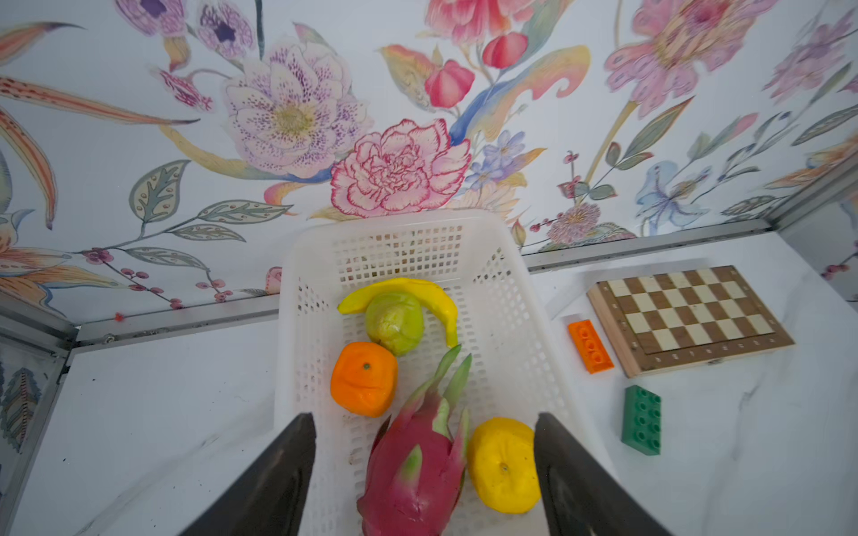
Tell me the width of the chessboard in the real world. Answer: About 133 millimeters
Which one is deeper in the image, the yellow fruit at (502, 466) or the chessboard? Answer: The chessboard
